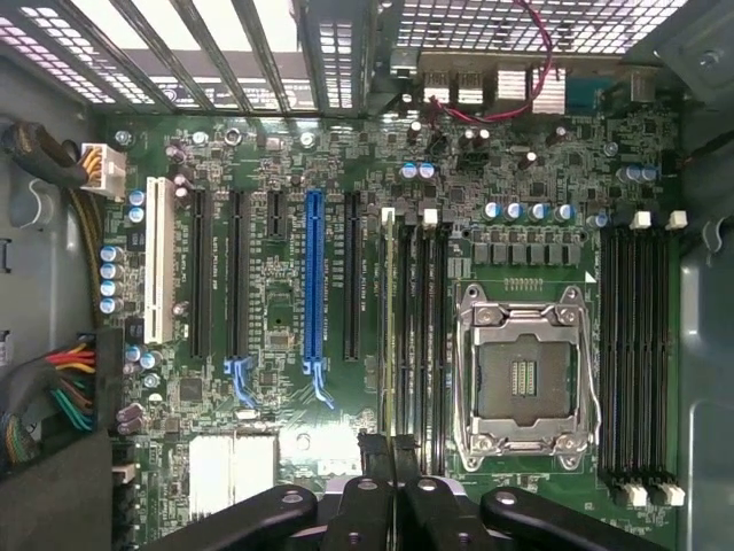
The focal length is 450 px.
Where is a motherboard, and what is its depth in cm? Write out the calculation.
Pixel: (322, 281)
Edge pixels: (107, 322), (675, 324)
Size in pixels = sqrt((675 - 107)^2 + (324 - 322)^2) = 568 px
Real size ≈ 32.2 cm
Depth = focal length * real size / size in pixels = 450 * 32.2 / 568 = 25.5 cm
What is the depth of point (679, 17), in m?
0.188
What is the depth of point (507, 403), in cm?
25.3
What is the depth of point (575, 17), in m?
0.190
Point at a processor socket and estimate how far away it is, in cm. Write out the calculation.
Pixel: (525, 401)
Edge pixels: (526, 303), (526, 454)
Size in pixels = 454 - 303 = 151 px
Real size ≈ 8.4 cm
Depth = focal length * real size / size in pixels = 450 * 8.4 / 151 = 25.0 cm
